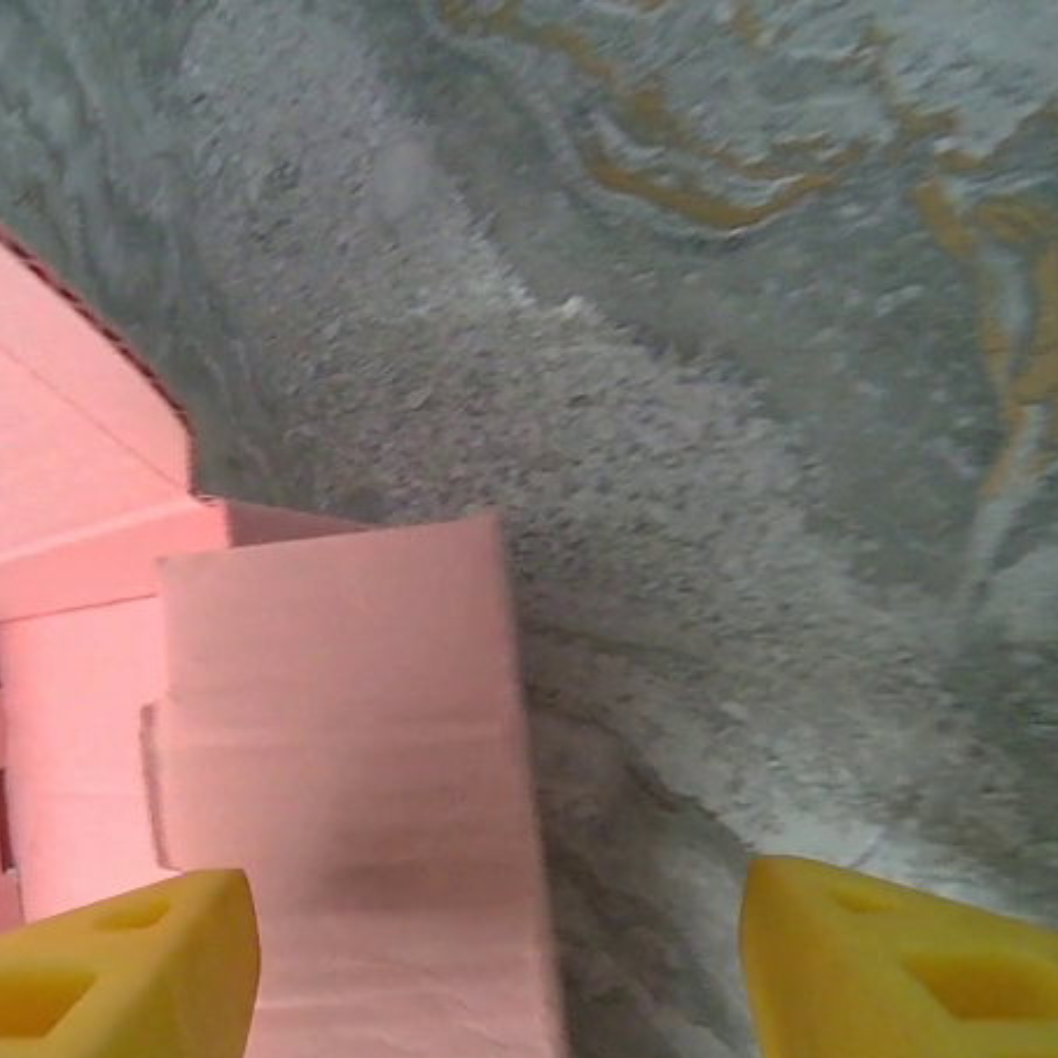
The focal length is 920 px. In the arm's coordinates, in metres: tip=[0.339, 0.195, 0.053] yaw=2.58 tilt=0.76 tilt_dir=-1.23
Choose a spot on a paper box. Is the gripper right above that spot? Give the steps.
Paper box: at (89, 678)
Going straight down, the gripper lands at: (511, 900)
Gap right in the image: about -0.137 m
Gap up in the image: about 0.012 m
Image right, in the arm's axes = (cos(yaw), sin(yaw)) = (cos(2.58), sin(2.58)) = (-0.846, 0.533)
Image up, in the arm's axes = (-sin(yaw), cos(yaw)) = (-0.533, -0.846)
Move = gap right * image right + gap up * image up = -0.137 * (-0.846, 0.533) + 0.012 * (-0.533, -0.846) = (0.110, -0.083) m
New position = tip + move = (0.339, 0.195) + (0.110, -0.083) = (0.449, 0.112) m
Length of the move = sqrt(0.110^2 + (-0.083)^2) = 0.138 m
Lined up (within 0.02 m)? 0.138 >= 0.02, so no
